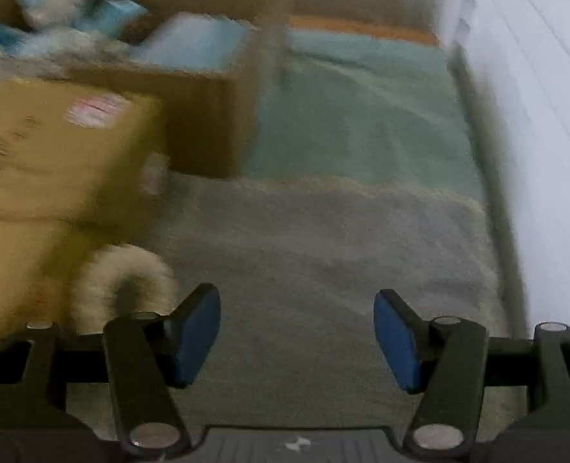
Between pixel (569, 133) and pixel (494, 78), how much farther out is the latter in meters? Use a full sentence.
The camera's distance to pixel (494, 78) is greater than its distance to pixel (569, 133) by 0.114 metres.

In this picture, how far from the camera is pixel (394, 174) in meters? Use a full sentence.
The camera sees pixel (394, 174) at a depth of 0.254 metres.

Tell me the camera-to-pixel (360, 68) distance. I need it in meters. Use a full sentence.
The estimated depth of pixel (360, 68) from the camera is 0.335 metres.

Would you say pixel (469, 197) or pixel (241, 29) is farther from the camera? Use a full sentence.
Of the two, pixel (469, 197) and pixel (241, 29), the farther is pixel (241, 29).

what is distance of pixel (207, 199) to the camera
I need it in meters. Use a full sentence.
Pixel (207, 199) lies at roughly 0.242 metres from the camera.

